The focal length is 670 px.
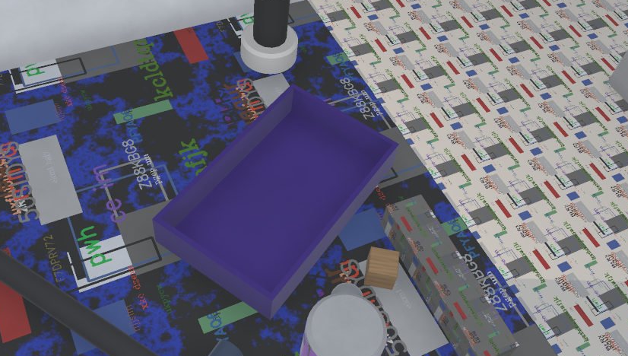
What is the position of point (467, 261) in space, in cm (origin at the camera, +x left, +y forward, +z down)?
(-16.6, 72.8, 9.0)

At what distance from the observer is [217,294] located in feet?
2.217

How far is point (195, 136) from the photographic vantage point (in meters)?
0.793

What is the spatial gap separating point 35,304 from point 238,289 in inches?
7.51

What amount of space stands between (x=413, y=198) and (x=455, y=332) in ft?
0.490

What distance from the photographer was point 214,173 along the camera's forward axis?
0.726 metres

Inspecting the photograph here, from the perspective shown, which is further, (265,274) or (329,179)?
(329,179)

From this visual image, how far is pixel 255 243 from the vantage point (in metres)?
0.712

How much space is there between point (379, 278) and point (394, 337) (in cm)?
6.0

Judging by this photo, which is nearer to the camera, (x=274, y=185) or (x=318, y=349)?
(x=318, y=349)

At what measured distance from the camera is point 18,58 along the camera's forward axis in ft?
2.768

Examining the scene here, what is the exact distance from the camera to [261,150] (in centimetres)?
78.7

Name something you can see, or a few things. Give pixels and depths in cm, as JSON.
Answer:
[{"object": "box", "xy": [447, 282], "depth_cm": 66.6}, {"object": "block", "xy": [382, 268], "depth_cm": 67.8}, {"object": "tray", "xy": [275, 198], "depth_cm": 74.8}]

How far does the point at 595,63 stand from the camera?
229.1 cm

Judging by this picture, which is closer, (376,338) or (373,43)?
(376,338)

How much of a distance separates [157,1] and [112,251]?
35.4 cm

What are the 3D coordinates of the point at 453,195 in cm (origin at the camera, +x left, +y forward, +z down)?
(-39.4, 189.4, 4.8)

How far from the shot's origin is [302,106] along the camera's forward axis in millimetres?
809
